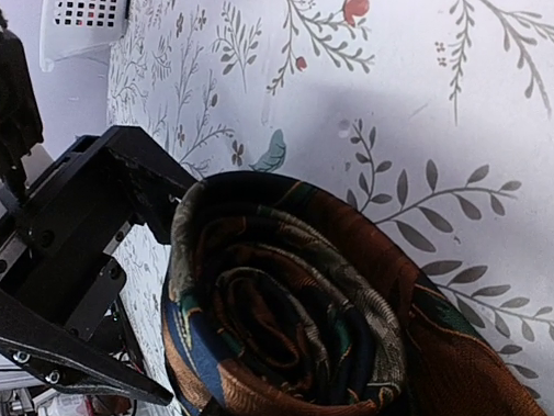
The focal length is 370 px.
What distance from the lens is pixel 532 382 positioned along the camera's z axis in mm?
61

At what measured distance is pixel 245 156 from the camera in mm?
161

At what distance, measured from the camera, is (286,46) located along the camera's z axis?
0.129 meters

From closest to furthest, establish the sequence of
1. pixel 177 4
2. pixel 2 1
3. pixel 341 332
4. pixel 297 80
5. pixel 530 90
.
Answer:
1. pixel 530 90
2. pixel 341 332
3. pixel 297 80
4. pixel 177 4
5. pixel 2 1

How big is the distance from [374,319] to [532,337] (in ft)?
0.122

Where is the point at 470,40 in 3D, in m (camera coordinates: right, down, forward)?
(0.043, -0.038, 0.070)

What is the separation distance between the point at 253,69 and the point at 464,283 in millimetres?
118

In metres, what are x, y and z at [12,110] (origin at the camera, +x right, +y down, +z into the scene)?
(-0.091, -0.034, 0.104)

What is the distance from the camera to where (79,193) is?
15.0 cm

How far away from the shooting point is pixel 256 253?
100 mm

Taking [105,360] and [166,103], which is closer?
[105,360]

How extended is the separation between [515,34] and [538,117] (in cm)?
1.8

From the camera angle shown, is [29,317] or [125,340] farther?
[125,340]

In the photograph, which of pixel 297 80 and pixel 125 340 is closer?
pixel 297 80

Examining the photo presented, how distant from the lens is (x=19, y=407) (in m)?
0.788

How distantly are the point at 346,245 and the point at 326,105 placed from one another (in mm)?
44

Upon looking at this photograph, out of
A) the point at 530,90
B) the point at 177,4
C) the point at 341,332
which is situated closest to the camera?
the point at 530,90

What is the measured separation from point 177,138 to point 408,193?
0.188 m

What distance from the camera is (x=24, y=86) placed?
105 millimetres

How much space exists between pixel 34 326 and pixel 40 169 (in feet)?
0.274

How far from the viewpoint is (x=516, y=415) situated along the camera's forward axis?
0.059 meters

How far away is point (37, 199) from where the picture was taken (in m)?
0.140

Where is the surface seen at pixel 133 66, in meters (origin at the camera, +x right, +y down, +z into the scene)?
(-0.158, -0.155, 0.371)
